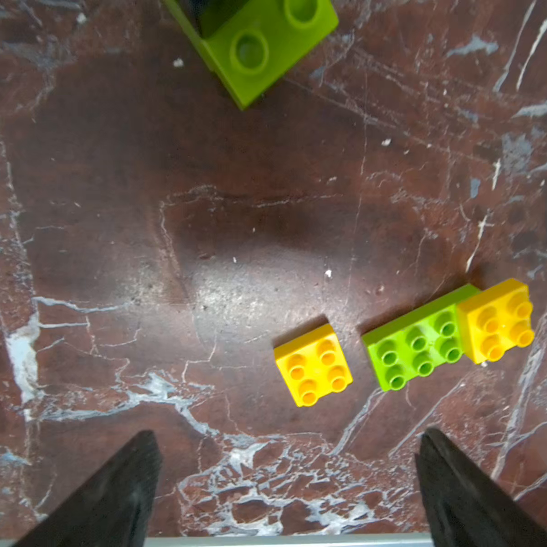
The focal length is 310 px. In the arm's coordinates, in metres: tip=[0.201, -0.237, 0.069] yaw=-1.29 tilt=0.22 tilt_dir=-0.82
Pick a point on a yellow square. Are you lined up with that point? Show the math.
Yellow square: at (497, 320)
Going straight down, the gripper lands at: (264, 334)
Offset right in the image ≈ 0.110 m
Offset up in the image ≈ 0.008 m
Image right, in the arm's axes = (cos(yaw), sin(yaw)) = (cos(-1.29), sin(-1.29)) = (0.277, -0.961)
Image up, in the arm's axes = (-sin(yaw), cos(yaw)) = (0.961, 0.277)
Move = offset right · image right + offset up · image up = 0.110 · (0.277, -0.961) + 0.008 · (0.961, 0.277) = (0.038, -0.103) m
New position = tip + move = (0.201, -0.237) + (0.038, -0.103) = (0.239, -0.340) m
Length of the move = √(0.038² + (-0.103)²) = 0.110 m
Lined up (within 0.02 m)? 0.110 ≥ 0.02, so no
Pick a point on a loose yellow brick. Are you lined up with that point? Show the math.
Loose yellow brick: at (313, 367)
Going straight down, the gripper lands at: (264, 334)
Offset right in the image ≈ 0.022 m
Offset up in the image ≈ -0.014 m
Image right, in the arm's axes = (cos(yaw), sin(yaw)) = (cos(-1.29), sin(-1.29)) = (0.277, -0.961)
Image up, in the arm's axes = (-sin(yaw), cos(yaw)) = (0.961, 0.277)
Move = offset right · image right + offset up · image up = 0.022 · (0.277, -0.961) + (-0.014) · (0.961, 0.277) = (-0.007, -0.025) m
New position = tip + move = (0.201, -0.237) + (-0.007, -0.025) = (0.194, -0.262) m
Length of the move = √((-0.007)² + (-0.025)²) = 0.026 m
Lined up (within 0.02 m)? 0.026 ≥ 0.02, so no
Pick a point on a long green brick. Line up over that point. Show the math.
Long green brick: at (413, 350)
Going straight down, the gripper lands at: (264, 334)
Offset right in the image ≈ 0.073 m
Offset up in the image ≈ -0.007 m
Image right, in the arm's axes = (cos(yaw), sin(yaw)) = (cos(-1.29), sin(-1.29)) = (0.277, -0.961)
Image up, in the arm's axes = (-sin(yaw), cos(yaw)) = (0.961, 0.277)
Move = offset right · image right + offset up · image up = 0.073 · (0.277, -0.961) + (-0.007) · (0.961, 0.277) = (0.013, -0.072) m
New position = tip + move = (0.201, -0.237) + (0.013, -0.072) = (0.214, -0.309) m
Length of the move = √(0.013² + (-0.072)²) = 0.073 m
Lined up to begin with (within 0.02 m)? 0.073 ≥ 0.02, so no
